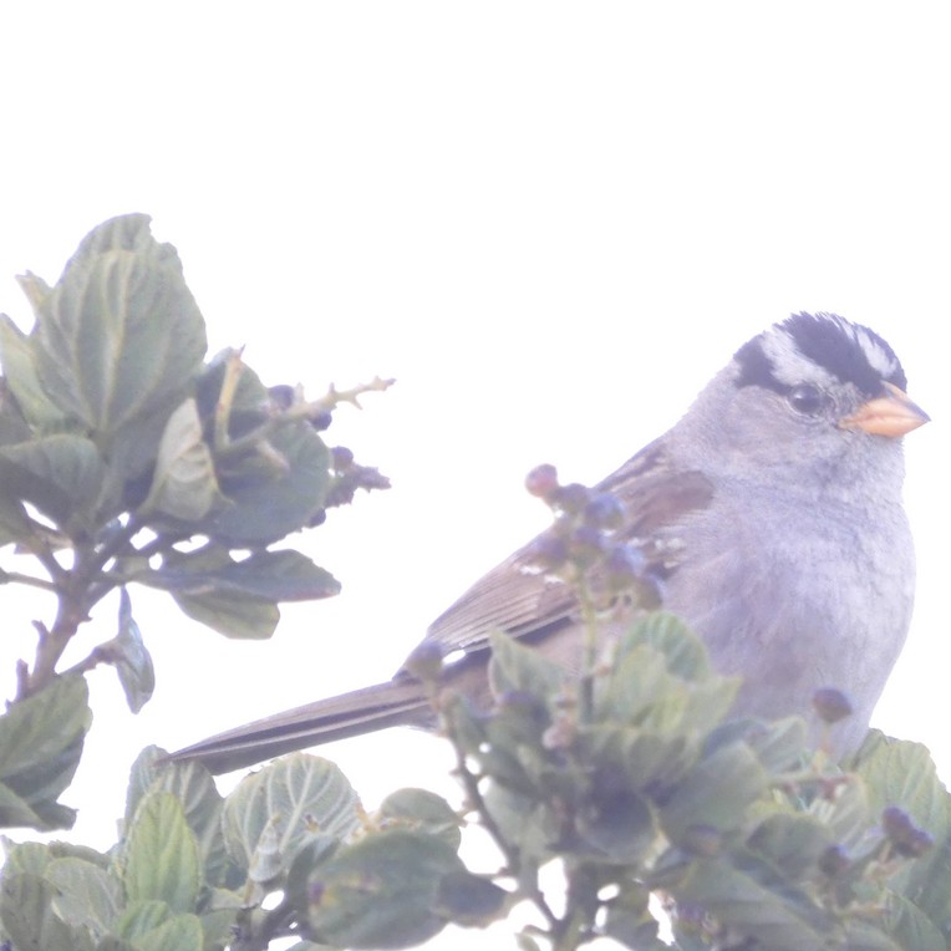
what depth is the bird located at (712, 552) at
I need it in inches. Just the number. 17.6
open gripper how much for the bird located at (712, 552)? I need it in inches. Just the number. 2.5
